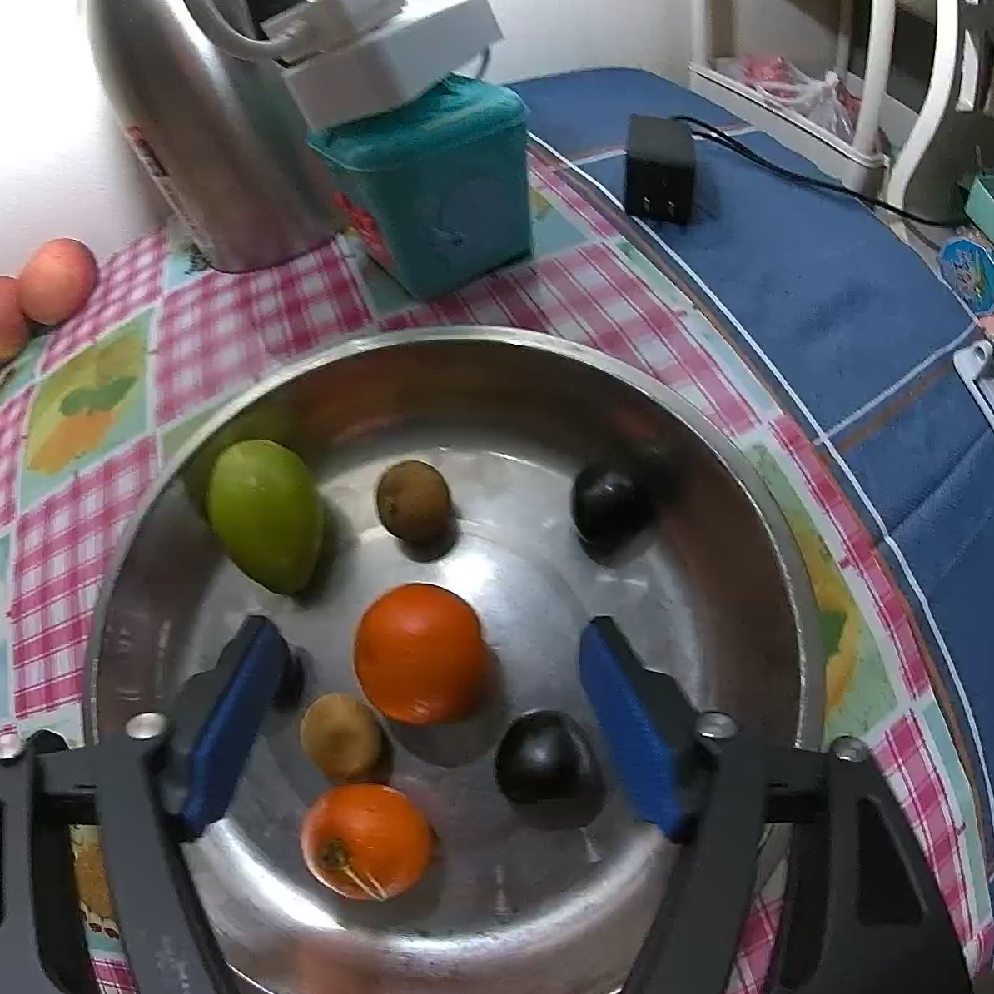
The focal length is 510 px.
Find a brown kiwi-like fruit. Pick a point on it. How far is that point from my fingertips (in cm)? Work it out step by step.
Where the fingertips would meet: pixel (431, 632), depth ≈ 12.9 cm
Brown kiwi-like fruit: pixel (412, 492), depth ≈ 16.0 cm
Ahead = object depth - fingertip depth = 16.0 - 12.9 = 3.1 cm
Right of the fingertips ≈ -0.6 cm
Down from the fingertips ≈ -3.6 cm
Straight-line distance = sqrt(ahead^2 + right^2 + down^2) = sqrt(3.1^2 + (-0.6)^2 + (-3.6)^2) = 4.8 cm
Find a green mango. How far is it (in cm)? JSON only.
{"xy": [264, 507], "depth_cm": 15.8}
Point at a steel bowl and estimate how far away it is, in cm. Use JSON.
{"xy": [533, 902], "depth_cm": 11.5}
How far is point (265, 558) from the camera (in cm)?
16.0
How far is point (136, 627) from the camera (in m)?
0.162
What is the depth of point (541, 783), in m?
0.117
